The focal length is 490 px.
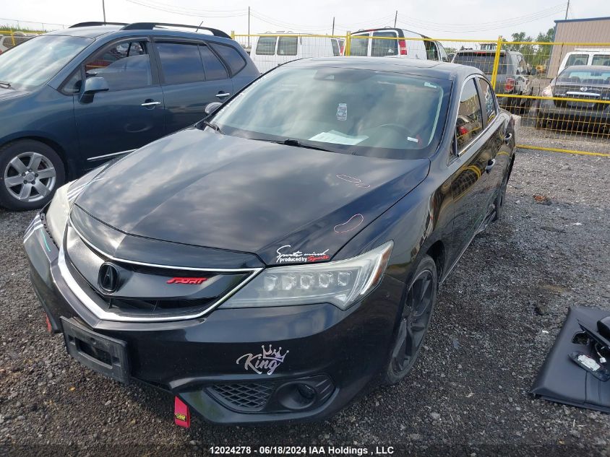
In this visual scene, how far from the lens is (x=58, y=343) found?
2.77 meters

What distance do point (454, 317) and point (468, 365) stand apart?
1.80 ft

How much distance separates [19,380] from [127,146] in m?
3.16

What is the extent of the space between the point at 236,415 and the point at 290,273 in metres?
0.59

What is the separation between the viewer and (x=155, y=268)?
1887mm

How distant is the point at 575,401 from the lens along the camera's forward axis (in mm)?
2516

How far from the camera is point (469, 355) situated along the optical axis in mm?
2917

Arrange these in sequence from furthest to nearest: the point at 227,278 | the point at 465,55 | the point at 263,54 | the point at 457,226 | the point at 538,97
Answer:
1. the point at 263,54
2. the point at 465,55
3. the point at 538,97
4. the point at 457,226
5. the point at 227,278

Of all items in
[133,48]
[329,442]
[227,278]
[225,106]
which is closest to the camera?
[227,278]

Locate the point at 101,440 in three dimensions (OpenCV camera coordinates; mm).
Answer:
(-895, 932, 2163)

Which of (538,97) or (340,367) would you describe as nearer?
(340,367)

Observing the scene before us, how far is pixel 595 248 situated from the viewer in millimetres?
4654

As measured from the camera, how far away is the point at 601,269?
13.7ft

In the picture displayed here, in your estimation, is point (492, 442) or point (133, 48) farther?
point (133, 48)

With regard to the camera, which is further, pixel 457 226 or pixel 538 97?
pixel 538 97

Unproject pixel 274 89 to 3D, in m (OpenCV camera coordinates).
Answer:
(-0.22, -1.00, 3.54)

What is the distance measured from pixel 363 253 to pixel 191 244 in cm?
69

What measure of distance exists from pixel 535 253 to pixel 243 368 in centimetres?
355

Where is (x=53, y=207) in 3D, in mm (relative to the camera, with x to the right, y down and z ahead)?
(-1338, -112, 2620)

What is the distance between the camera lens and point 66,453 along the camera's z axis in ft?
6.85

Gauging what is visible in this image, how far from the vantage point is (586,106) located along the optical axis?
1015 centimetres

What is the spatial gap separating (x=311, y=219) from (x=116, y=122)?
3.72 meters

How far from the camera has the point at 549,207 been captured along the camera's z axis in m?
5.89
